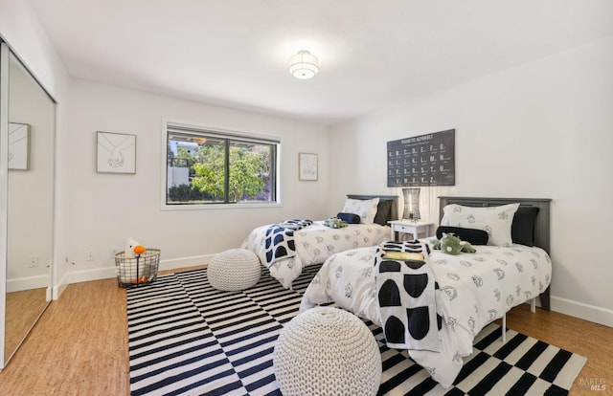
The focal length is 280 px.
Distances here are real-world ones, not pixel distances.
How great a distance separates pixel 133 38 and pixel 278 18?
51.7 inches

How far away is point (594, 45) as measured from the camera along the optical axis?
2.36 meters

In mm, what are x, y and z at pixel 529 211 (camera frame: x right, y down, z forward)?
(2101, 131, 2607)

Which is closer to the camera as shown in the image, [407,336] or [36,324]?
[407,336]

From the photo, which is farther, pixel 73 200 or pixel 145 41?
pixel 73 200

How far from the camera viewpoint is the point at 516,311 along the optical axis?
255 centimetres

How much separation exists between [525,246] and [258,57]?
3.09m

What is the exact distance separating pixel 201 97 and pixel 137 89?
2.51 feet

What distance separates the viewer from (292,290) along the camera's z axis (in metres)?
3.04

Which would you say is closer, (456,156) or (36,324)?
(36,324)

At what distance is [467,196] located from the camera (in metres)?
3.22

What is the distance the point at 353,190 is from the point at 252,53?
2857mm

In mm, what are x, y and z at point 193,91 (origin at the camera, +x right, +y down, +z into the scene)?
(-1454, -1380, 3570)

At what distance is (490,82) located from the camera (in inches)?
118

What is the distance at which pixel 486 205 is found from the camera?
118 inches

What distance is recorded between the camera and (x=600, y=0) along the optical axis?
74.5 inches

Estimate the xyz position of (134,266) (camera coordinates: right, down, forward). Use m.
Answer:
(-1.94, 0.77, 3.12)

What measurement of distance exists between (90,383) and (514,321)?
308 cm

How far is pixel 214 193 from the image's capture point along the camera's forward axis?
169 inches

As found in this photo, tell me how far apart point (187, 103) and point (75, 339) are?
119 inches

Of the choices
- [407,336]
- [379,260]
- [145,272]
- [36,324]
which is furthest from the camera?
[145,272]

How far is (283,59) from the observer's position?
272 centimetres

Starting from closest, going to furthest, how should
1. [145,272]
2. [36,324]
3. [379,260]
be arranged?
[379,260], [36,324], [145,272]
